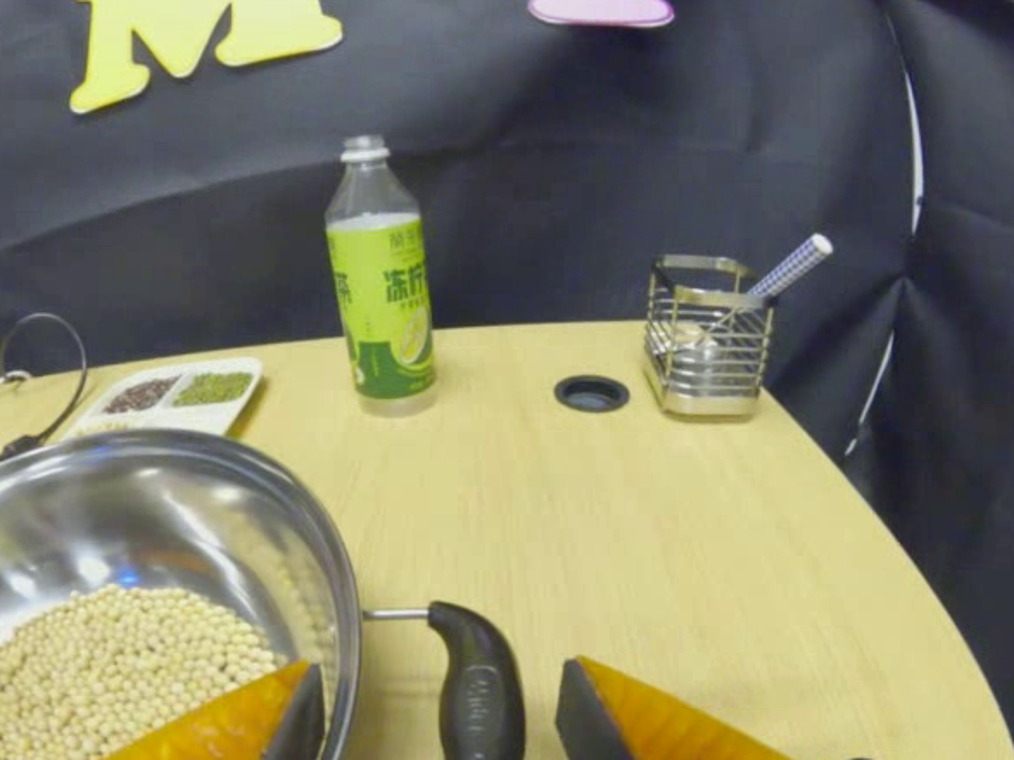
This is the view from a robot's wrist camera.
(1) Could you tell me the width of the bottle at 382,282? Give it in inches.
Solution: I'd say 2.4 inches.
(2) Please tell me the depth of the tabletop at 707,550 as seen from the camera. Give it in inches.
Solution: Looks like 9.7 inches.
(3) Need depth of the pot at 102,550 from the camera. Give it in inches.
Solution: Roughly 9.5 inches from the viewpoint.
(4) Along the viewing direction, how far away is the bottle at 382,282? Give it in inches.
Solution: It's roughly 13.2 inches from the lens.
